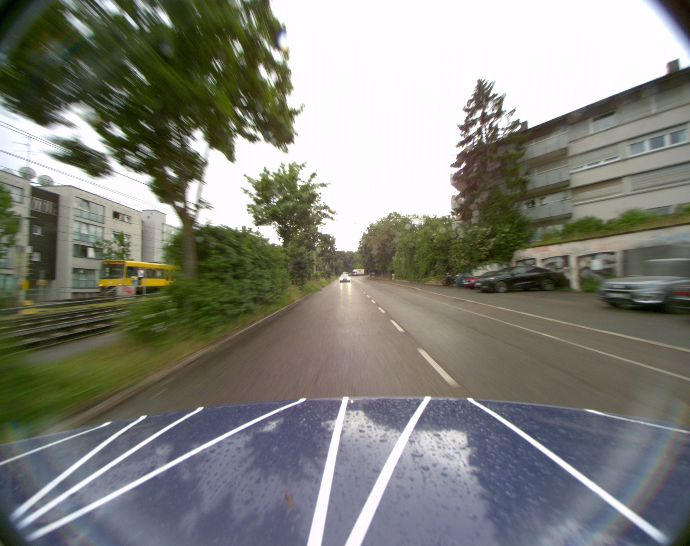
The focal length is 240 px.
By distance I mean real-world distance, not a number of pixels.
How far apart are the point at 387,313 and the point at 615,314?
762 cm

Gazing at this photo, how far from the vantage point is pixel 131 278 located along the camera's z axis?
930 inches

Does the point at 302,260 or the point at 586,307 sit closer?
the point at 586,307

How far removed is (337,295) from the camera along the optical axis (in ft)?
61.1

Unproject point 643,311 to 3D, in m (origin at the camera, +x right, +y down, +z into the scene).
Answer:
(9.02, 1.09, 7.36)

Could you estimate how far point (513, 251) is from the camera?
19.5m

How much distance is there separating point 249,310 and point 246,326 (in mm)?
887

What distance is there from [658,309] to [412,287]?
17.0 m

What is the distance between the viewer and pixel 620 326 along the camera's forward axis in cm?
679

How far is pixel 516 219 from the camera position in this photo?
19.4 m

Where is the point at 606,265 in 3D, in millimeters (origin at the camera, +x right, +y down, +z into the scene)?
(13685, -537, 12733)

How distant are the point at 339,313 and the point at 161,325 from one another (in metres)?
6.20

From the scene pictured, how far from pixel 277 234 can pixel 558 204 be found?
23.3 meters

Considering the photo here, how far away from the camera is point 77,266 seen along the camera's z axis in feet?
89.6

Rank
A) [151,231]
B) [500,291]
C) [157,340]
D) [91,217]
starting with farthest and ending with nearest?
[151,231]
[91,217]
[500,291]
[157,340]

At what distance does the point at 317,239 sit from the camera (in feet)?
78.8

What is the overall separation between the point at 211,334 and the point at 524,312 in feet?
36.2

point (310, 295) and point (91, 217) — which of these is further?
point (91, 217)

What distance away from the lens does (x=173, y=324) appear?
529cm

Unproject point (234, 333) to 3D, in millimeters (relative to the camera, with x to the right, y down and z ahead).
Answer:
(-3094, 1583, 6701)

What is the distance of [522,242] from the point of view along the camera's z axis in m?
19.1

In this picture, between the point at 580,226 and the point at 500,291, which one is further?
the point at 580,226

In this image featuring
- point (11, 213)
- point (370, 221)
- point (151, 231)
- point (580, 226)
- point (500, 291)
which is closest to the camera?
point (500, 291)
